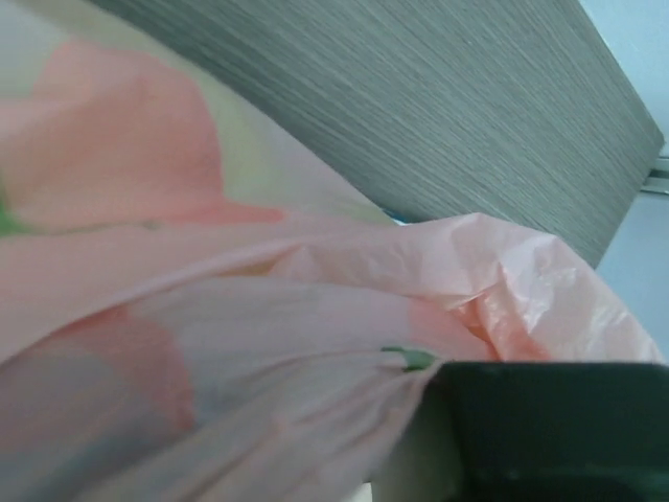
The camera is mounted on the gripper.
Q1. The spot at (67, 30): more than 12 centimeters from the lens or not?
A1. yes

Q2. Based on this photo, what's the distance between the spot at (2, 135) and the spot at (433, 234)? No need to be exact.
A2. 19 centimeters

Q3. Find the depth of the spot at (433, 174). No need to be exact.
A3. 26 centimeters

Q4. how far away is the spot at (433, 234) from the camera in this shot
No need to be exact.
A4. 22 centimeters

Q5. How far does the spot at (145, 23) lie from the point of view of this shot? No need to be exact.
A5. 17 centimeters

